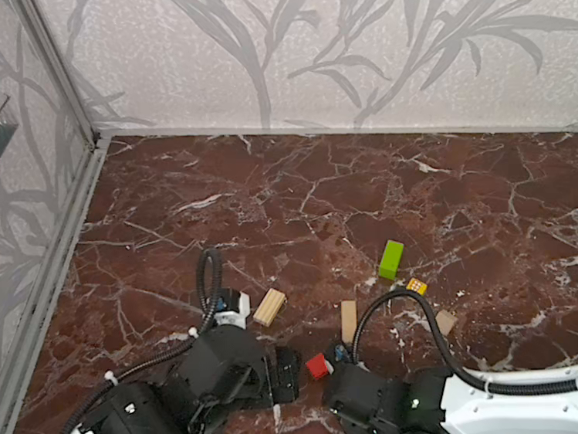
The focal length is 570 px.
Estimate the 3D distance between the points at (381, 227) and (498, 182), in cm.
27.2
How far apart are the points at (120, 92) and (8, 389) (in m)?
0.600
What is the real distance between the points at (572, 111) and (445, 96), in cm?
28.8
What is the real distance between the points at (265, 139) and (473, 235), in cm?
48.2
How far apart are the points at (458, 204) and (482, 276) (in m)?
0.169
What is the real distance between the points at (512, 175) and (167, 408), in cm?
84.2
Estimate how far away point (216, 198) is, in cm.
113.3
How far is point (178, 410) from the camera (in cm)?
57.0
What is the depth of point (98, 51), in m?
1.117
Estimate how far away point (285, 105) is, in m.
1.231
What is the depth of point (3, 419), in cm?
87.7
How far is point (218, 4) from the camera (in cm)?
104.3
